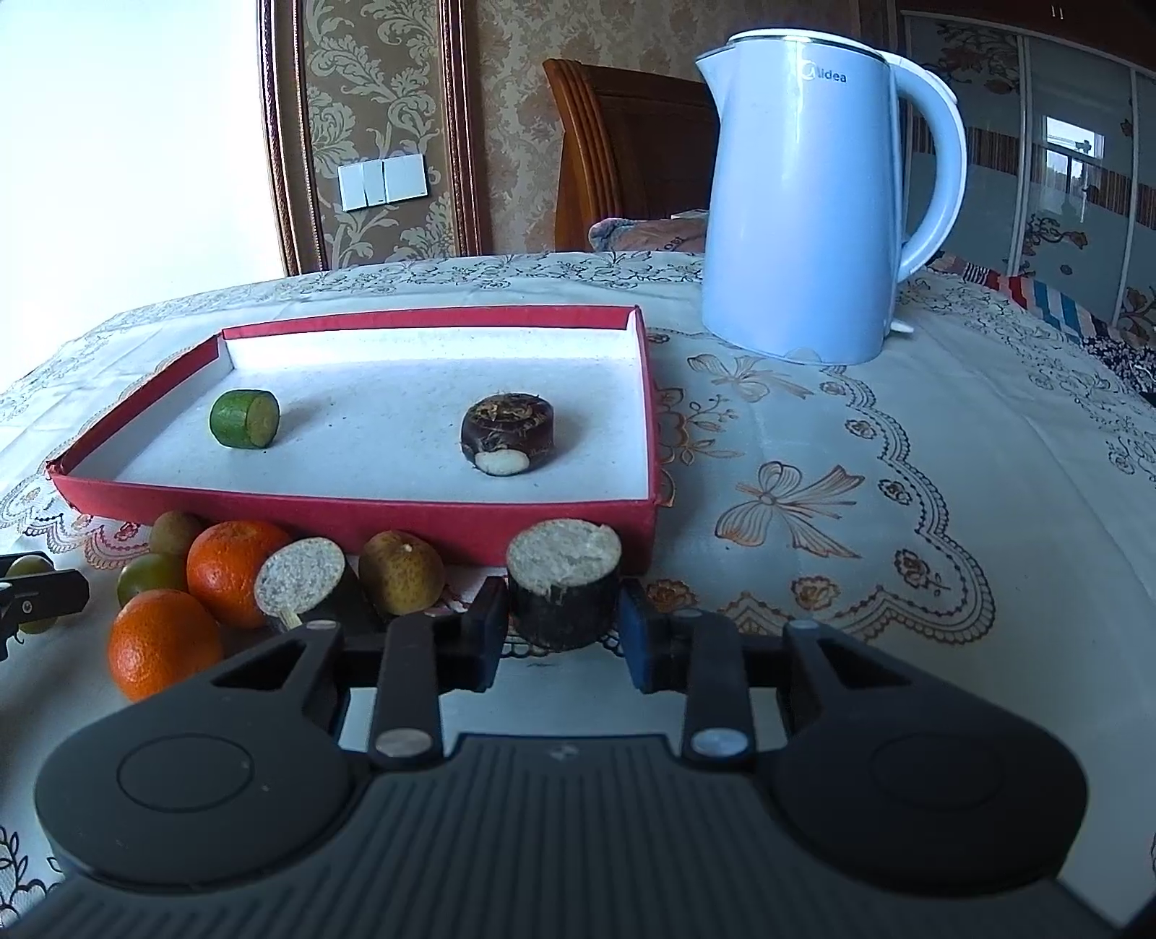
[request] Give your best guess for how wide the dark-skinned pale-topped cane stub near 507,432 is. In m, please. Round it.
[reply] 0.04 metres
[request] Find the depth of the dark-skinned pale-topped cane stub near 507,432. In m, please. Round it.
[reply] 0.23 metres
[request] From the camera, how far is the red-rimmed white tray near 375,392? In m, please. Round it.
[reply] 0.31 metres
